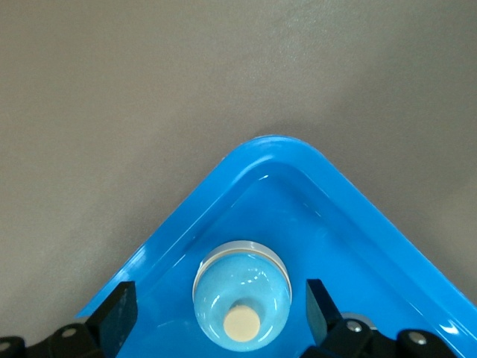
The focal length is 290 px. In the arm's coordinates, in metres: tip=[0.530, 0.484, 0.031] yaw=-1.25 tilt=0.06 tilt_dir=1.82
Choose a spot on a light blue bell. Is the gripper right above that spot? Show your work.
Light blue bell: pixel (242, 299)
Going straight down, the gripper lands at: (221, 285)
Error right in the image ≈ 0.012 m
Error up in the image ≈ -0.004 m
Image right, in the arm's axes = (cos(yaw), sin(yaw)) = (cos(-1.25), sin(-1.25)) = (0.315, -0.949)
Image up, in the arm's axes = (-sin(yaw), cos(yaw)) = (0.949, 0.315)
Move = error right · image right + error up · image up = 0.012 · (0.315, -0.949) + (-0.004) · (0.949, 0.315) = (0.000, -0.013) m
Target = tip + move = (0.530, 0.484) + (0.000, -0.013) = (0.530, 0.471) m
Length of the move = √(0.000² + (-0.013)²) = 0.013 m
Lined up (within 0.02 m)? 0.013 < 0.02, so yes
